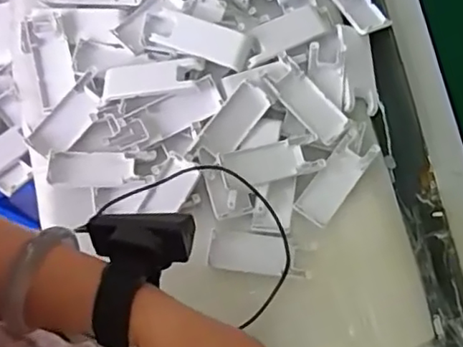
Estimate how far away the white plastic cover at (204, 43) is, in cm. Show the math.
Edge pixels: (145, 24), (250, 54)
Physical span ≈ 11.2 cm
Apparent span = √((250 - 145)² + (54 - 24)²) = 109 px
Focal length ≈ 570 px
Distance from the camera = focal length × physical span / apparent span = 570 × 11.2 / 109 = 58.6 cm
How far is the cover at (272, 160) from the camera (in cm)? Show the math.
Edge pixels: (234, 172), (322, 153)
Physical span ≈ 9.1 cm
Apparent span = √((322 - 234)² + (172 - 153)²) = 90 px
Distance from the camera = focal length × physical span / apparent span = 570 × 9.1 / 90 = 57.6 cm
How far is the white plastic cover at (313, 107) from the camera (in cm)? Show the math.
Edge pixels: (274, 68), (340, 137)
Physical span ≈ 9.9 cm
Apparent span = √((340 - 274)² + (137 - 68)²) = 95 px
Distance from the camera = focal length × physical span / apparent span = 570 × 9.9 / 95 = 59.4 cm
